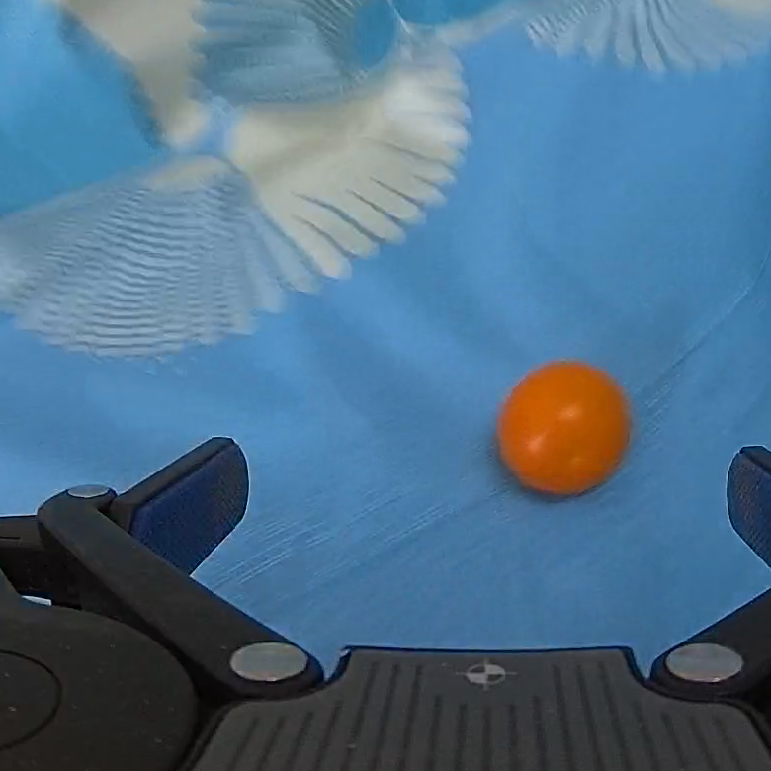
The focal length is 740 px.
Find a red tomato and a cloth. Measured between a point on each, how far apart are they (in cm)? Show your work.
Red tomato: pixel (564, 425), depth ≈ 19.0 cm
Cloth: pixel (279, 33), depth ≈ 38.2 cm
Gap across the image ≈ 21.9 cm
Depth gap = 38.2 − 19.0 = 19.2 cm
Distance = √(gap across the image² + depth gap²) = √(21.9² + 19.2²) = 29.1 cm
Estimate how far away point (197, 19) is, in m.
0.357
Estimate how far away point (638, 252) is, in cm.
26.1
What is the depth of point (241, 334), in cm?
25.8
